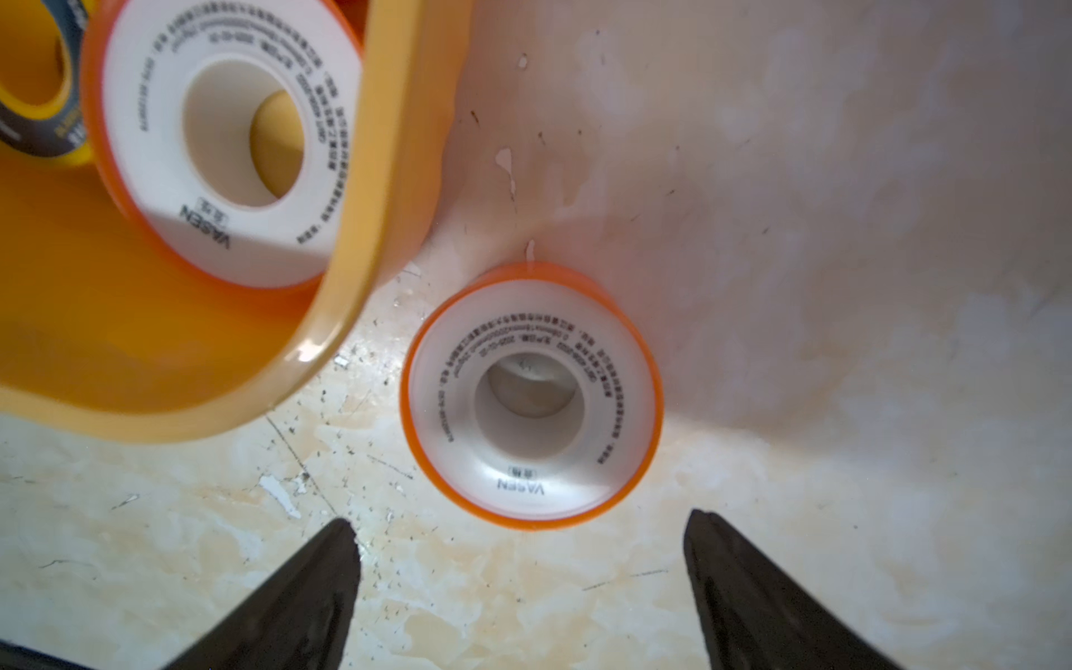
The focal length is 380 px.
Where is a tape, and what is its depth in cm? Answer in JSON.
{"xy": [534, 387], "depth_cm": 12.8}
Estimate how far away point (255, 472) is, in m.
0.15
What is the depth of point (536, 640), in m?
0.16
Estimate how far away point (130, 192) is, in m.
0.10
